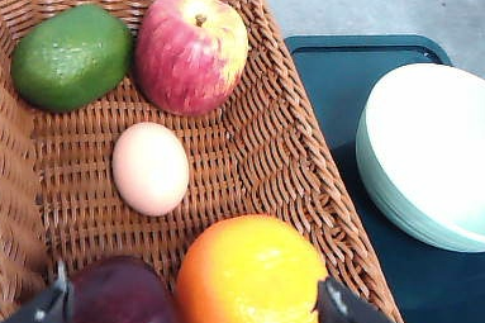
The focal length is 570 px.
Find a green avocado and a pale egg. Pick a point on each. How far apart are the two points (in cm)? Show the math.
Green avocado: pixel (72, 58), depth ≈ 32.9 cm
Pale egg: pixel (151, 162), depth ≈ 32.2 cm
Offset in the image plane ≈ 7.5 cm
Depth offset = 32.9 − 32.2 = 0.7 cm
Straight-line distance = √(offset in the image plane² + depth offset²) = √(7.5² + 0.7²) = 7.5 cm
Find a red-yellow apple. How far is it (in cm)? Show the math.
Location: (193, 36)
Edges: (138, 37), (240, 71)
Apparent size = √((240 − 138)² + (71 − 37)²) = 108 px
Actual size ≈ 6.6 cm
Distance from the camera = focal length × actual size / apparent size = 570 × 6.6 / 108 = 34.8 cm
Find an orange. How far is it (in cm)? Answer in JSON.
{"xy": [247, 289], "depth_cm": 27.2}
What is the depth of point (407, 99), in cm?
41.6
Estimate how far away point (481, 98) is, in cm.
42.0
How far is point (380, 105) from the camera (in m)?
0.393
